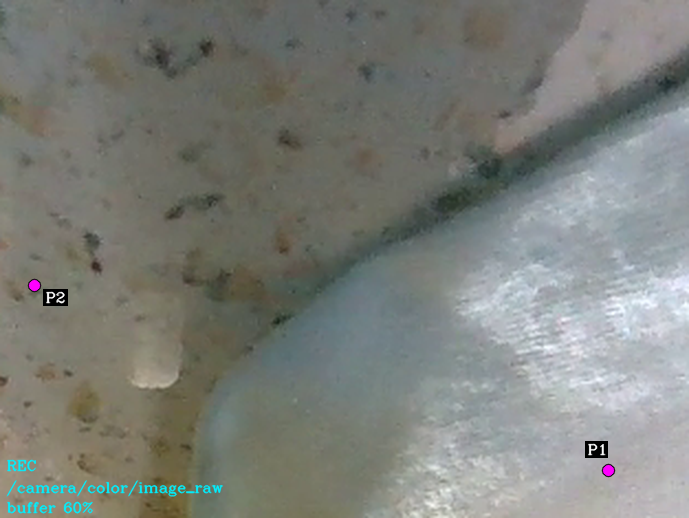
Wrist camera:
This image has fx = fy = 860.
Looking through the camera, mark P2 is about 59 millimetres away.
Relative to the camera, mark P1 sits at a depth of 76 millimetres.
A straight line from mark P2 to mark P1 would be 50 millimetres long.
